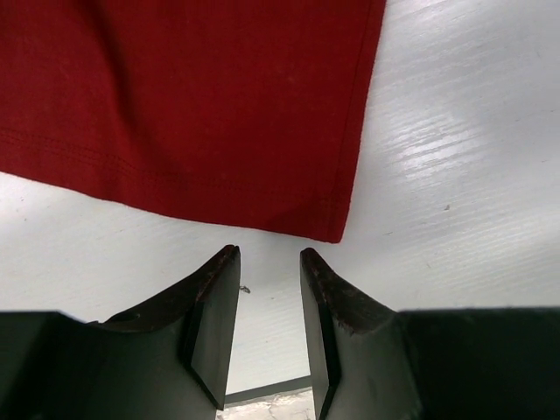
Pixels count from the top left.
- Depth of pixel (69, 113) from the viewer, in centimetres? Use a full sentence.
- Pixel (69, 113) appears at a camera distance of 16.2 centimetres.
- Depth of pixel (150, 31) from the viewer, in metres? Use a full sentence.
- The distance from the camera to pixel (150, 31) is 0.144 metres.
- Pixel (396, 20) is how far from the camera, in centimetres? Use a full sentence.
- The range from the camera to pixel (396, 20) is 13.6 centimetres.
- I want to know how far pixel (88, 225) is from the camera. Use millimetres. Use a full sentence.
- Seen from the camera, pixel (88, 225) lies at a depth of 185 millimetres.
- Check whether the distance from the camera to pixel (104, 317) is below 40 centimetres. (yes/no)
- yes
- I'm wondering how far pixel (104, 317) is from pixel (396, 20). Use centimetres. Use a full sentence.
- The estimated distance from pixel (104, 317) to pixel (396, 20) is 22.0 centimetres.
